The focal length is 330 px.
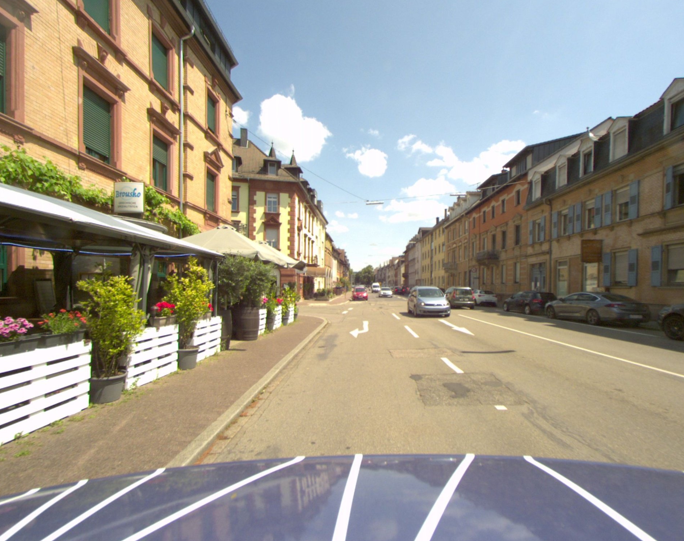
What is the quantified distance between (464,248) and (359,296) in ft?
53.0

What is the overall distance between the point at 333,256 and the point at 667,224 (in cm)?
5512

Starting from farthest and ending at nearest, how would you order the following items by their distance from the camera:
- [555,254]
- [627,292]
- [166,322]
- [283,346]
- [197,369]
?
[555,254], [627,292], [283,346], [197,369], [166,322]

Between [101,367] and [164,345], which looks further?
[164,345]

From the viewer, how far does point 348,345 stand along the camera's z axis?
31.7 feet

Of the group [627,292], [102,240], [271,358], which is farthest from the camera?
[627,292]

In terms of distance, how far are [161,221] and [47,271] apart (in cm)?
447

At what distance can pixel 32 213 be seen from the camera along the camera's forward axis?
4.26m

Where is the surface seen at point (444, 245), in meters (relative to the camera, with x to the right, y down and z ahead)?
(16.55, -3.97, 51.97)

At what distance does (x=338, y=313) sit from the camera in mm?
21162

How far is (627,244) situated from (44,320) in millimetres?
22731

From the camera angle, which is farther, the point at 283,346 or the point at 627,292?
the point at 627,292

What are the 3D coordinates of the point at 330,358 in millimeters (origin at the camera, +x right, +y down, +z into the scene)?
(-242, 2103, 7742)

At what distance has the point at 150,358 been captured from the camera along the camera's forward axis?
5216mm

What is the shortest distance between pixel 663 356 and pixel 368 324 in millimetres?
9669

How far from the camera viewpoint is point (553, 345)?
347 inches

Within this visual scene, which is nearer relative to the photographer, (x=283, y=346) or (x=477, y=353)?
(x=477, y=353)

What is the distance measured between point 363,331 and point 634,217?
14823mm

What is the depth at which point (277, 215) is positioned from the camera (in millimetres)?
31203

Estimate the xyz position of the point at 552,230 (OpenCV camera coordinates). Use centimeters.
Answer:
(1493, -281, 2271)

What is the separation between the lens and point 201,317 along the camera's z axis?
20.7 feet

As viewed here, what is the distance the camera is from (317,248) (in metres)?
47.4

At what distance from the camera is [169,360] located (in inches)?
223
